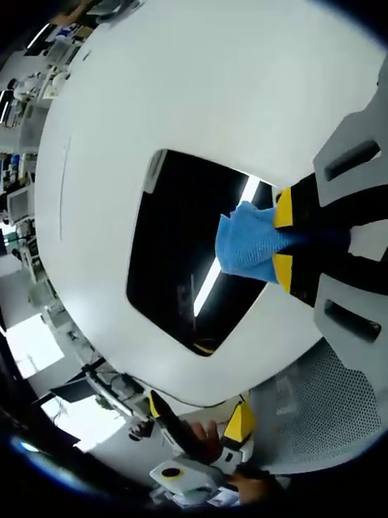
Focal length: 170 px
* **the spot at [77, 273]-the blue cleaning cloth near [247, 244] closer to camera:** blue cleaning cloth near [247, 244]
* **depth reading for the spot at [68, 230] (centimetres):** 33.3
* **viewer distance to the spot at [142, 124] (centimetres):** 16.1
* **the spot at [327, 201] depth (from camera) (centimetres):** 5.0
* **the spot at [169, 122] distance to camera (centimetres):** 14.6
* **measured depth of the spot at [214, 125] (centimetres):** 12.8
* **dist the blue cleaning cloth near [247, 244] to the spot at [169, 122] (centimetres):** 15.2
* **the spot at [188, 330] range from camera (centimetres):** 20.2
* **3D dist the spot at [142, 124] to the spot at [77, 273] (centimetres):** 39.0
